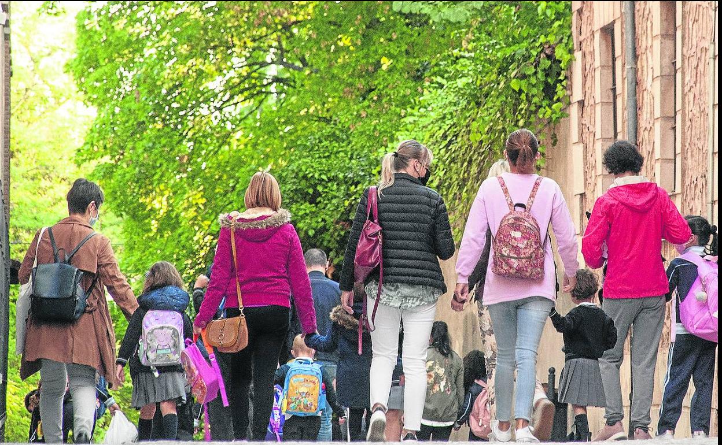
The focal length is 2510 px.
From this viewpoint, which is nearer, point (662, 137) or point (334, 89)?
point (662, 137)

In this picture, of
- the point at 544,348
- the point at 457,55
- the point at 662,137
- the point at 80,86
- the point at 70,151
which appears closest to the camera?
the point at 662,137

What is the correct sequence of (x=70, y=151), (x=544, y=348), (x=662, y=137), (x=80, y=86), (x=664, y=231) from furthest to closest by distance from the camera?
(x=70, y=151) > (x=80, y=86) > (x=544, y=348) > (x=662, y=137) > (x=664, y=231)

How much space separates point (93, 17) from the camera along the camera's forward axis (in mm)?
49406

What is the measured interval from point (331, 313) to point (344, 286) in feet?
8.41

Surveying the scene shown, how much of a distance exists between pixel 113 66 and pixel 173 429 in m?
26.7

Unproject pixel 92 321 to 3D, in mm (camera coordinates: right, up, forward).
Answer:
(-1815, -672, 16984)

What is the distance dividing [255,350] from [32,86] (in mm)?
63572

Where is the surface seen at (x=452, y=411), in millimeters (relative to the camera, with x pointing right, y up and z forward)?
(826, -1717, 22734)

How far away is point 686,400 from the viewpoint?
23.7m

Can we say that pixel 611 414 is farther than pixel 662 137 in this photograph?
No

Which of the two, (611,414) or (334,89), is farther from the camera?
(334,89)

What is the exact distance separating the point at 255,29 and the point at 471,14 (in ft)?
28.2

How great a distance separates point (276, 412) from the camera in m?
24.3

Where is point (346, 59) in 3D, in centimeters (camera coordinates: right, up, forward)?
(-25, 292, 4500)

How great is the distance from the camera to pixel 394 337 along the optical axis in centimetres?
1658

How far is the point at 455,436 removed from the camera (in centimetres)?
3591

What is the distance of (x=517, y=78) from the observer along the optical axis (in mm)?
32812

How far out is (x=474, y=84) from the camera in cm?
3669

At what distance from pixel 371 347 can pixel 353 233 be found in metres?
3.34

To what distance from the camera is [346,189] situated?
44.1m

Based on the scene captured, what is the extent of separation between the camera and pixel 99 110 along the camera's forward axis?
161ft

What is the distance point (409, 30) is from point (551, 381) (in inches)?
736
